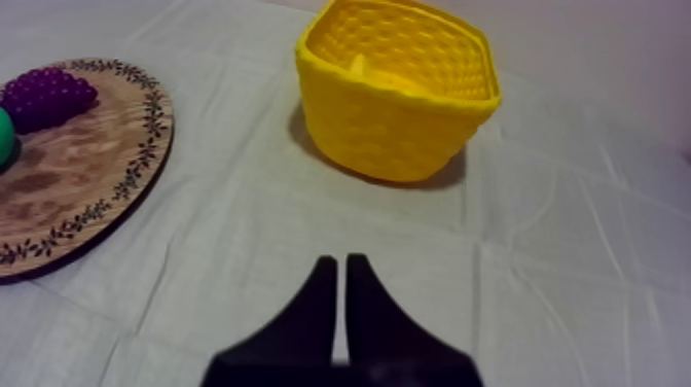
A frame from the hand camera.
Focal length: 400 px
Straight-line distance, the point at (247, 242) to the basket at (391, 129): 14 cm.
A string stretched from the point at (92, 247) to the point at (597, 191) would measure 55 cm.
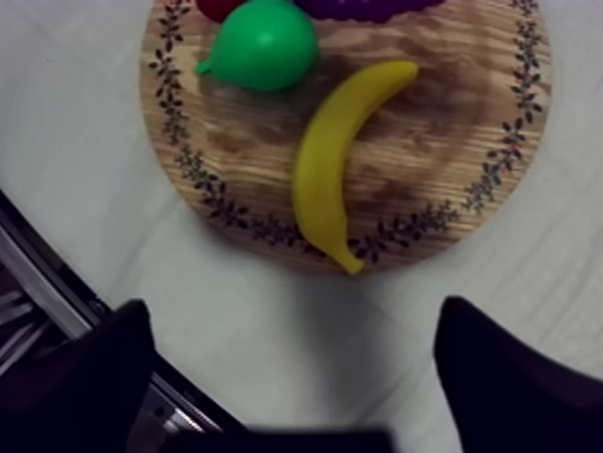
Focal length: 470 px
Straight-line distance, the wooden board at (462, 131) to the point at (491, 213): 6 cm.
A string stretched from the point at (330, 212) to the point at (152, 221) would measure 15 cm.
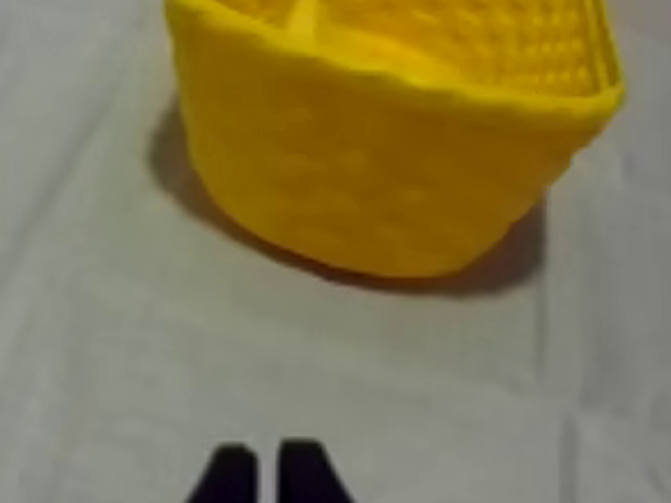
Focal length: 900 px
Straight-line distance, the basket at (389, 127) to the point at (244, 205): 8 cm.
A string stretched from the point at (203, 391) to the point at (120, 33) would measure 23 cm.
